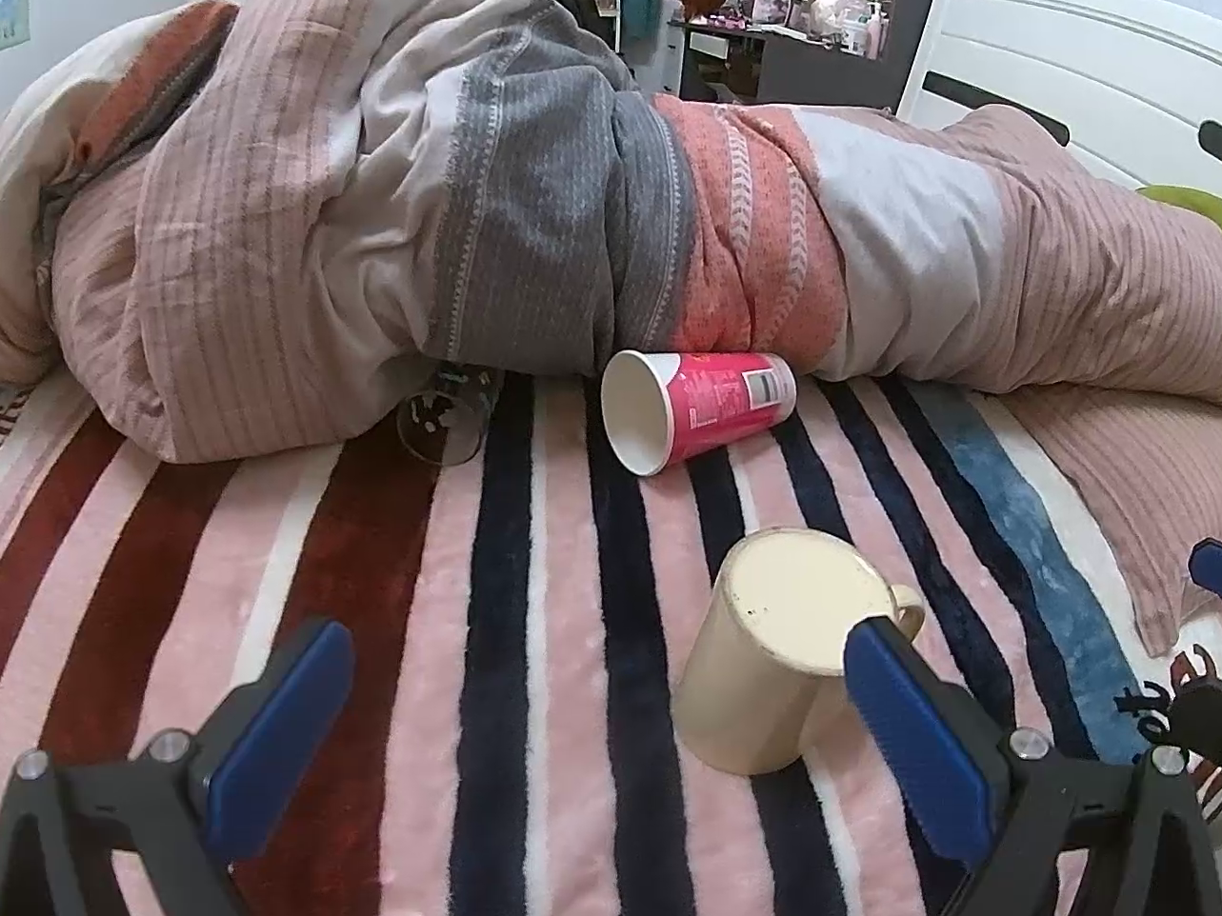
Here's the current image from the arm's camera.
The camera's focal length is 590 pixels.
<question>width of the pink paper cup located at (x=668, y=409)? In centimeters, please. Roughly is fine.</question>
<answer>7</answer>
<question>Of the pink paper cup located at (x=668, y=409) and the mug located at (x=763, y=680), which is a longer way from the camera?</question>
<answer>pink paper cup</answer>
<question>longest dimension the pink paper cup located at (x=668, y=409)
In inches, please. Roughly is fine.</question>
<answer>5</answer>
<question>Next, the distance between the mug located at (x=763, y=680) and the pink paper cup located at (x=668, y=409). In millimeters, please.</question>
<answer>181</answer>
